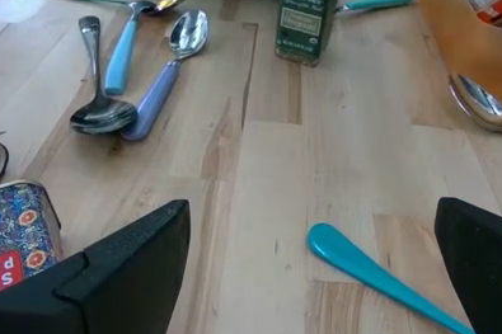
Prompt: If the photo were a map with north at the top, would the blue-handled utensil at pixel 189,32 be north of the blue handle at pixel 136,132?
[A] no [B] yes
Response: [B] yes

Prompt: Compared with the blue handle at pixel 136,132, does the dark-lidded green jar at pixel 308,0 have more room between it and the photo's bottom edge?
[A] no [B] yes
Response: [B] yes

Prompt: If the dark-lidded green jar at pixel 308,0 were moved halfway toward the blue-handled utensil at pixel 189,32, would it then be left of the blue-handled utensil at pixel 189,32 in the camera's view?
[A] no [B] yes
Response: [A] no

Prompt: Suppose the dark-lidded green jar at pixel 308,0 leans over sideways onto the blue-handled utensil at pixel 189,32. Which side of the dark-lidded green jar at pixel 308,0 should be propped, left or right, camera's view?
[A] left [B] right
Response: [A] left

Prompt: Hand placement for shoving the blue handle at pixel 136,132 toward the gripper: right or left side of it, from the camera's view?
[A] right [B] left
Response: [B] left

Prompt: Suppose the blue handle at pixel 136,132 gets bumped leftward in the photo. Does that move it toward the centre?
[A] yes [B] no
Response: [B] no

